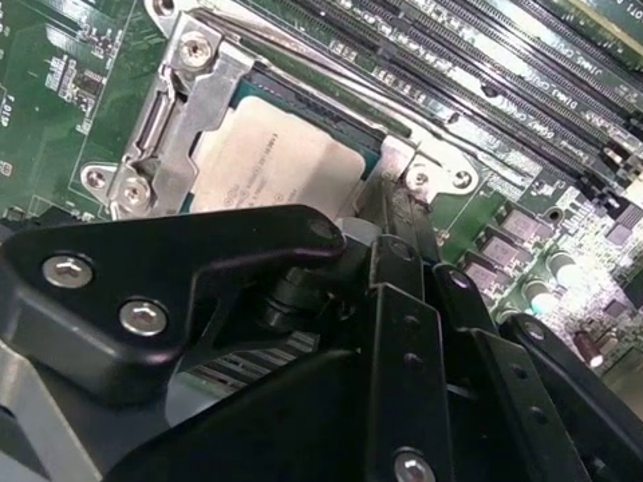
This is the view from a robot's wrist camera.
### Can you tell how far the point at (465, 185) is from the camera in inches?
6.3

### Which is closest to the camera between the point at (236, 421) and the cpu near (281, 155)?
point at (236, 421)

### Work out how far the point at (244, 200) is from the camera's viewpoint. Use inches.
6.3

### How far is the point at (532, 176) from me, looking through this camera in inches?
6.2

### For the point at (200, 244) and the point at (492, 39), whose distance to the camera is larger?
point at (492, 39)

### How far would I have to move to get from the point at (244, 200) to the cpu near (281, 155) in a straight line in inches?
0.8

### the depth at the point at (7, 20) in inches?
5.8

